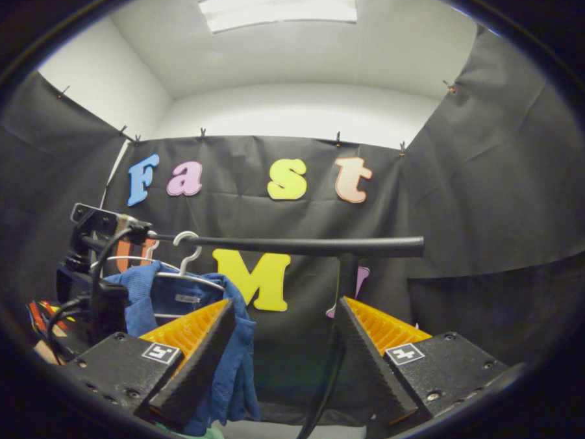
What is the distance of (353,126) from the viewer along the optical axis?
1.880m

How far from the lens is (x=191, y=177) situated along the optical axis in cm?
100.9

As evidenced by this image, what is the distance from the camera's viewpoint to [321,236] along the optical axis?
3.037 ft

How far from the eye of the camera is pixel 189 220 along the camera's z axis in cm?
95.3

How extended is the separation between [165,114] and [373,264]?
323.8 cm

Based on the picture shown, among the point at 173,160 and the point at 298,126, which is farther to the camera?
the point at 298,126

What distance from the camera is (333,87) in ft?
7.004

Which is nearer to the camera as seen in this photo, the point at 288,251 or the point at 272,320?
the point at 288,251

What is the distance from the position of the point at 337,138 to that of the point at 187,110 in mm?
2301

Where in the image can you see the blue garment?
(174,305)

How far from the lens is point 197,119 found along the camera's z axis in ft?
6.862

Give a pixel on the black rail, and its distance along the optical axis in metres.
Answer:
(324, 245), 0.222 metres

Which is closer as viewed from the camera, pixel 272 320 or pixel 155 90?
pixel 272 320

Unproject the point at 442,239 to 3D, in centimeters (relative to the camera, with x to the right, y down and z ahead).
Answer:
(55.5, 8.5, 61.4)

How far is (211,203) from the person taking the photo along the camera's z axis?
3.220ft

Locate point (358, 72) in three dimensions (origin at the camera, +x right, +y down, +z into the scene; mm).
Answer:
(876, -2151, 1919)

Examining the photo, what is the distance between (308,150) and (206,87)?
8.132 ft

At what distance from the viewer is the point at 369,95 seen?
206.3cm

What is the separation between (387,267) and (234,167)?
3.167 feet
